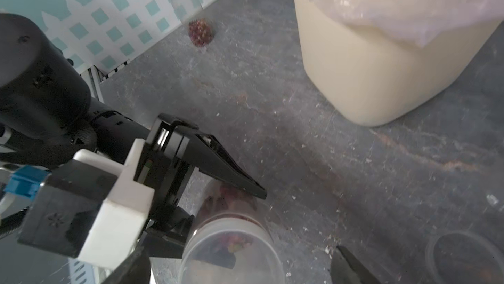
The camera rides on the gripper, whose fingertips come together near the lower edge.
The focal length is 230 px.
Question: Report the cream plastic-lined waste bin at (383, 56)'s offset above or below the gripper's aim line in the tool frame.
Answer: up 1.9 inches

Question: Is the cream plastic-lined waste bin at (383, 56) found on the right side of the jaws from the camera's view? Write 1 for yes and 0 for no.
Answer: 1

